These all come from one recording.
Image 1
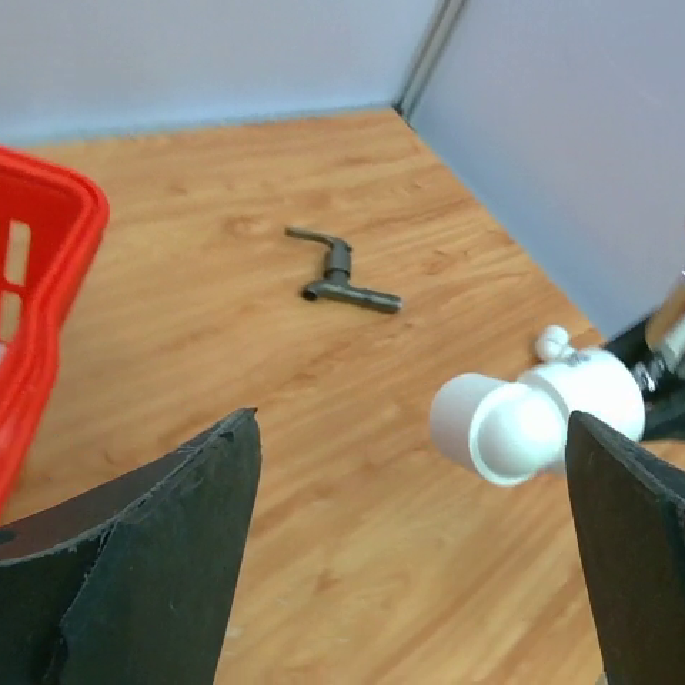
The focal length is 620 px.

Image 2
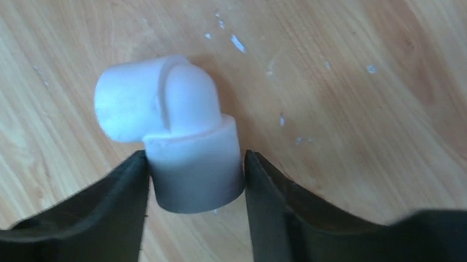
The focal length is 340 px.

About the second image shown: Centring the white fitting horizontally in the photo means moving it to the right.
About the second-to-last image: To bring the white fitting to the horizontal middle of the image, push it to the left.
